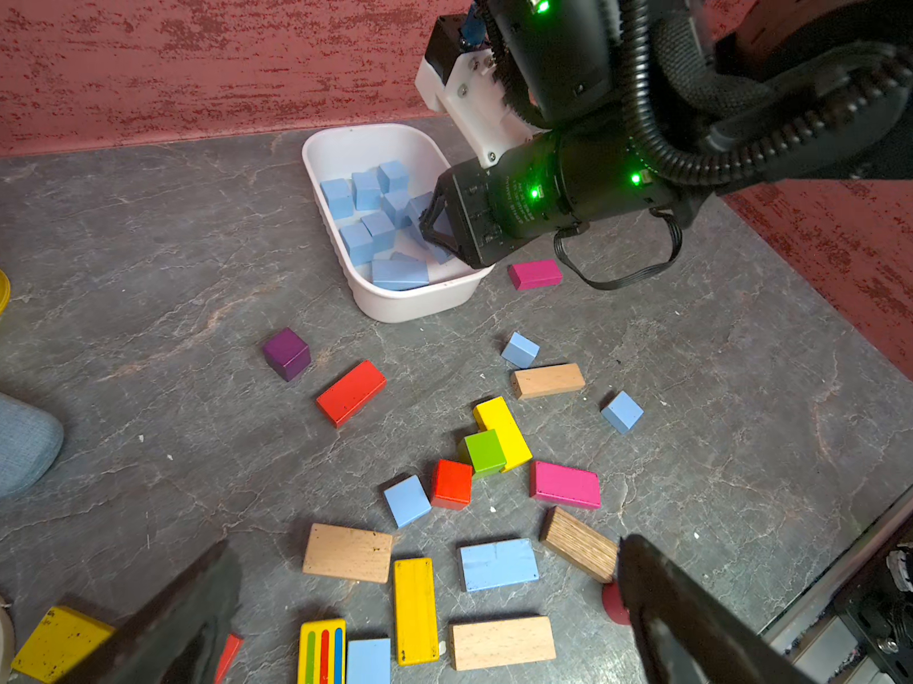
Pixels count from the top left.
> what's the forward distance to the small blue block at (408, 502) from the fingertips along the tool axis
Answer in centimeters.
about 16 centimeters
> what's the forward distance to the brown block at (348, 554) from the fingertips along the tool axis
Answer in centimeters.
about 12 centimeters
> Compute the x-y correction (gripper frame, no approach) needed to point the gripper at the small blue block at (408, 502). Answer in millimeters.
17 millimeters left / 163 millimeters down
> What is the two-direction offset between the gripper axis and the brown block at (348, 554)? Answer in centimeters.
6 centimeters left / 16 centimeters down
